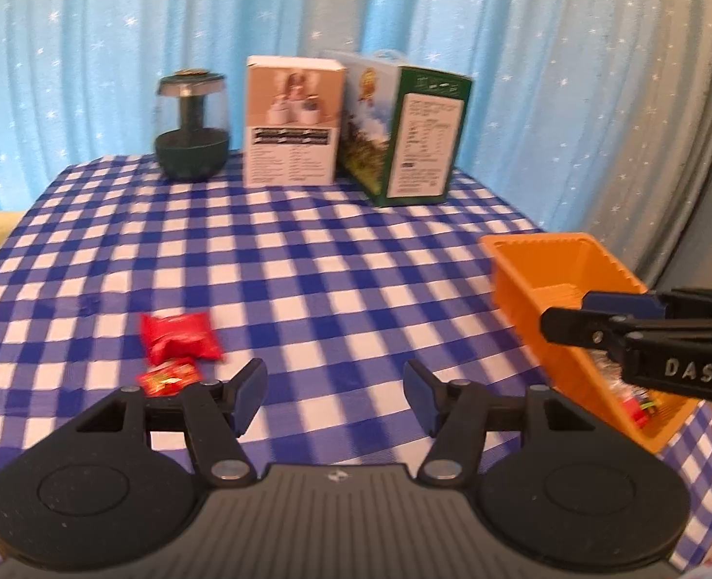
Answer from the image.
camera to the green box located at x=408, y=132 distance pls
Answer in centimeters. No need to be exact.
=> 45 centimeters
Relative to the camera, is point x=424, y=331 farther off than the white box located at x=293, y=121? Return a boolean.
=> false
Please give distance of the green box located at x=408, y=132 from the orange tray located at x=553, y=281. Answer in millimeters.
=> 274 millimeters
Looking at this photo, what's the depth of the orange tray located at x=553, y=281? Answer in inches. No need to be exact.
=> 17 inches
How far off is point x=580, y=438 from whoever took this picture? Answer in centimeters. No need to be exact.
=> 6 centimeters
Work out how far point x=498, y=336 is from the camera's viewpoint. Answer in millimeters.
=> 345 millimeters
